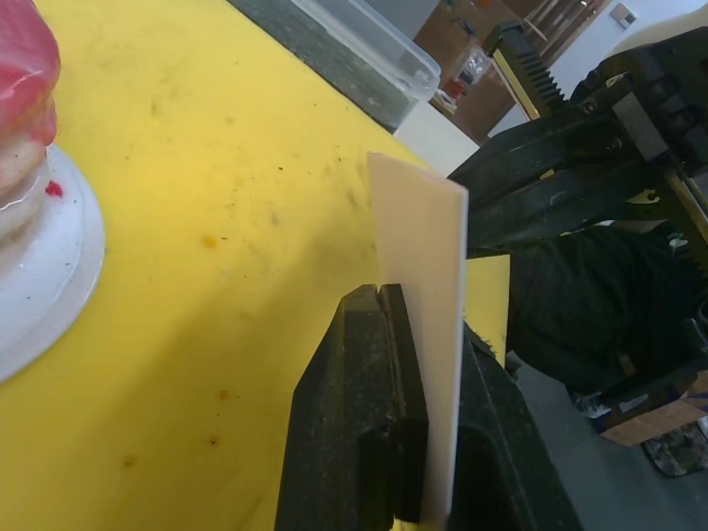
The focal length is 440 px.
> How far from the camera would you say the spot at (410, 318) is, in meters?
Estimated at 0.073 meters.
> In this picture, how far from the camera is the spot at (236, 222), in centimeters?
Somewhere near 18.0 centimeters.
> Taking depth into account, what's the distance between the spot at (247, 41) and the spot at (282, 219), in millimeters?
170 millimeters
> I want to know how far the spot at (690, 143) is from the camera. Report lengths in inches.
I'd say 4.4 inches.
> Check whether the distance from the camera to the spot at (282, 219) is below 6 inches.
nope
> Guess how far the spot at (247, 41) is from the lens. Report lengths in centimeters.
The depth is 29.7 centimeters.
